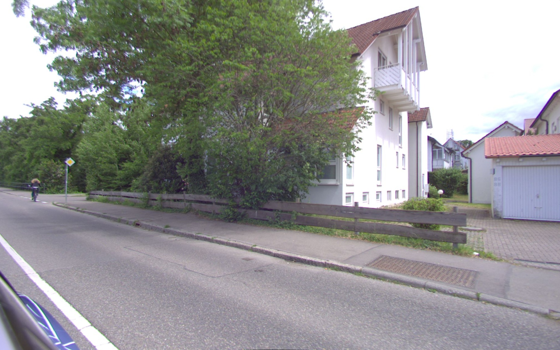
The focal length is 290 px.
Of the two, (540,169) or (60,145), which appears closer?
(540,169)

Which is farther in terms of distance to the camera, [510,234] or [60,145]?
[60,145]

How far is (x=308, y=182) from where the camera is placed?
29.0 ft

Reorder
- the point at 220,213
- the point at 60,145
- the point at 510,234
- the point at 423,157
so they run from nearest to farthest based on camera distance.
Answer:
the point at 510,234 → the point at 220,213 → the point at 423,157 → the point at 60,145

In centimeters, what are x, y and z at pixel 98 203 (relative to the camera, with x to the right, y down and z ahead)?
(-1182, 190, 1938)

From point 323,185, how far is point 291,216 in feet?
16.3

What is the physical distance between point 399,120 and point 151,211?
58.8 feet

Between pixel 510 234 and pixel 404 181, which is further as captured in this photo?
pixel 404 181

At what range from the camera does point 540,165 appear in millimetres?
11369

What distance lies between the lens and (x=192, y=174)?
12.5 metres

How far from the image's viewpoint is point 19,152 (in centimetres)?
4377

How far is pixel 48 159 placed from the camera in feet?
134

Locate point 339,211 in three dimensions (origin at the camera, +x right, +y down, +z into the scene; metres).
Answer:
(1.69, 0.98, 7.75)

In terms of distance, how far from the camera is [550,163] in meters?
11.2

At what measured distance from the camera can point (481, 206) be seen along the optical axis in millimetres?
18140

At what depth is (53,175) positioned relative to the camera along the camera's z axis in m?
35.7

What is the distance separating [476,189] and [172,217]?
22.7m

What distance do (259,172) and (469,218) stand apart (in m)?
6.43

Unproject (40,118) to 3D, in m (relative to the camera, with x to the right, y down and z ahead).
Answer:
(-35.76, -8.20, 44.27)

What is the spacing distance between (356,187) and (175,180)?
9.93 meters

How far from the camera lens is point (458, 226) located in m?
5.96

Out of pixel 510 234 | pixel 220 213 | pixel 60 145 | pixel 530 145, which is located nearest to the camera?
pixel 510 234

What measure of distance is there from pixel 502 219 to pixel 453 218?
25.6 ft
